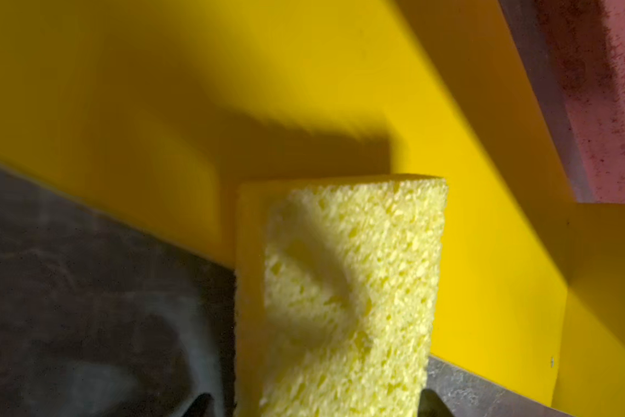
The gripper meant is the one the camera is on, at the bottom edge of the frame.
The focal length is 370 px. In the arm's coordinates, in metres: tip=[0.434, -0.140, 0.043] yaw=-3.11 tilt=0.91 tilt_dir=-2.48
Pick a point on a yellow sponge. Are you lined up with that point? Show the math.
Yellow sponge: at (337, 243)
Going straight down, the gripper lands at: (307, 404)
Error right in the picture ≈ 0.006 m
Error up in the picture ≈ 0.040 m
Picture right, in the arm's axes = (cos(yaw), sin(yaw)) = (cos(-3.11), sin(-3.11)) = (-1.000, -0.032)
Picture up, in the arm's axes = (-sin(yaw), cos(yaw)) = (0.032, -1.000)
Move = error right · picture right + error up · picture up = 0.006 · (-1.000, -0.032) + 0.040 · (0.032, -1.000) = (-0.005, -0.040) m
Goal = tip + move = (0.434, -0.140) + (-0.005, -0.040) = (0.429, -0.180) m
Length of the move = √((-0.005)² + (-0.040)²) = 0.040 m
Lined up (within 0.02 m)? 0.040 ≥ 0.02, so no
